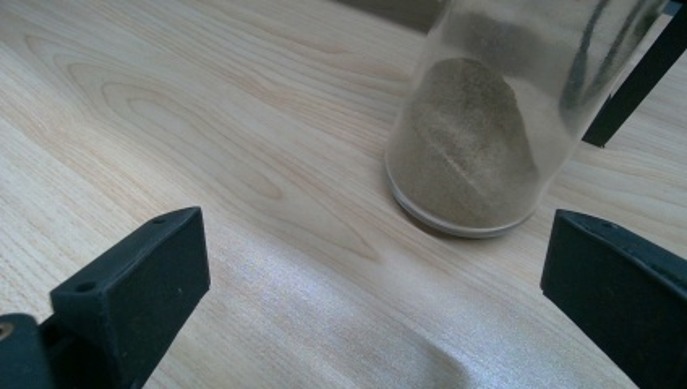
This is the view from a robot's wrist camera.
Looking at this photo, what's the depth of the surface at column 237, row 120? ~170 mm
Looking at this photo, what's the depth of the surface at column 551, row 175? ~122 mm
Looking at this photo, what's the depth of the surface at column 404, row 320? ~114 mm
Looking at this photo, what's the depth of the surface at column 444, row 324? ~114 mm
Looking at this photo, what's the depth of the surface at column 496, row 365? ~108 mm
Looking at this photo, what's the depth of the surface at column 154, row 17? ~231 mm
